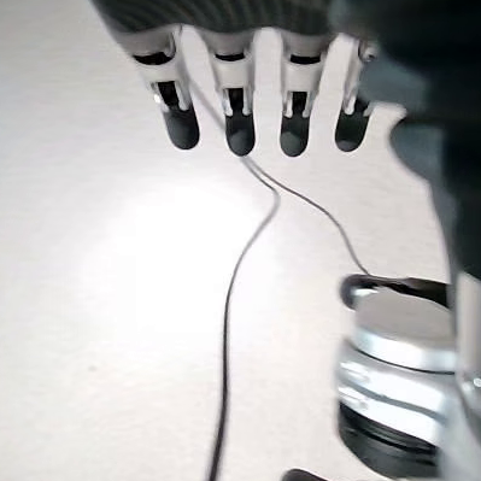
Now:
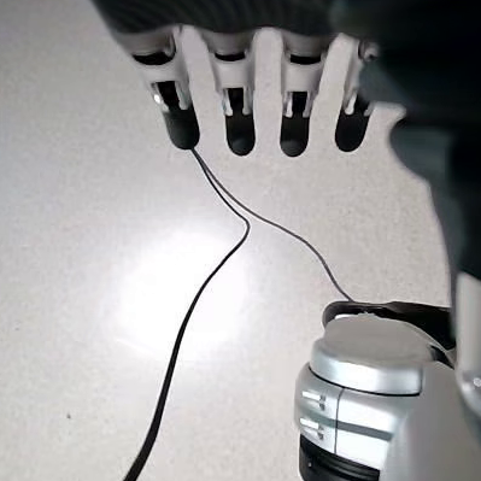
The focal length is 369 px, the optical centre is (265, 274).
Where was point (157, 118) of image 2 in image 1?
hidden
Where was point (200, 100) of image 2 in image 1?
hidden
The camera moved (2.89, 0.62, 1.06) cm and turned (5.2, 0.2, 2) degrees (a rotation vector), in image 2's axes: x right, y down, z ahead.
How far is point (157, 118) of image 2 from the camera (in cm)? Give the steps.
Same point in image 1: hidden, so can't triangulate
Depth ≈ 71.7 cm
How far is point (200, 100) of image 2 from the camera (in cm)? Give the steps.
Same point in image 1: hidden, so can't triangulate
Depth ≈ 73.9 cm
